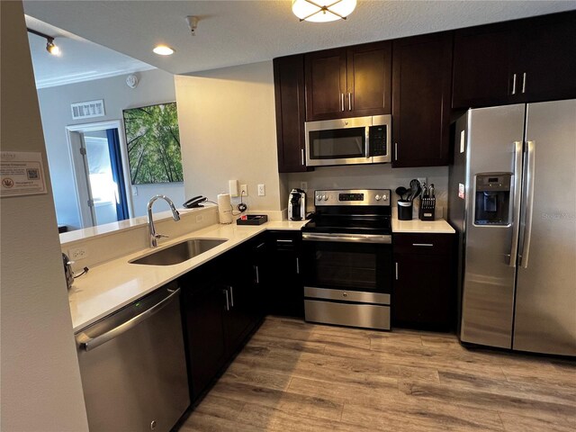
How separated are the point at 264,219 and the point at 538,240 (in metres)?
2.08

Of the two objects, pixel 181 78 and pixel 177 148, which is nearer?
pixel 181 78

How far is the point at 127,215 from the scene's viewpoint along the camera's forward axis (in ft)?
17.0

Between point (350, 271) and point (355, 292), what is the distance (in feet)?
0.58

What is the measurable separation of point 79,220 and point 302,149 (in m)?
3.85

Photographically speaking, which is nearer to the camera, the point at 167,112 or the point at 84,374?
the point at 84,374

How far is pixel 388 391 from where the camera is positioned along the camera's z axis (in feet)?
6.25

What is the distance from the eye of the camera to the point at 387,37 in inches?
97.0

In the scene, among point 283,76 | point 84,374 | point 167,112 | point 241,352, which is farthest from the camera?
point 167,112

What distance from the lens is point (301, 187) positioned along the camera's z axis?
3.27 meters

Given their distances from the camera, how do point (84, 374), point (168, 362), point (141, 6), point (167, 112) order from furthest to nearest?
point (167, 112) > point (141, 6) > point (168, 362) > point (84, 374)

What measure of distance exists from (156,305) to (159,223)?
3.31 feet

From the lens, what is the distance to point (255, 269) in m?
2.59

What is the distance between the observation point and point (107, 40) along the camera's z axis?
2.28 metres

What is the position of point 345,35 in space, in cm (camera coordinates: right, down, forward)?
(44, -139, 240)

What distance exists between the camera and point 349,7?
5.69ft

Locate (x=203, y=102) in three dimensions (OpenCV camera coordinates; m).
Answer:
(-0.85, -1.14, 3.13)

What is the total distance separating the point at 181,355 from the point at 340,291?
4.65 ft

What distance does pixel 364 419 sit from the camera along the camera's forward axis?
5.58 feet

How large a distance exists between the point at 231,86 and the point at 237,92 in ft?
0.25

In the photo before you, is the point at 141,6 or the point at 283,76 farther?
the point at 283,76

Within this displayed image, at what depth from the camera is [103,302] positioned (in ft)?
4.24

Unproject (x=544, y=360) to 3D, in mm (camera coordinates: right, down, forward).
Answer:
(1770, 998, 2154)
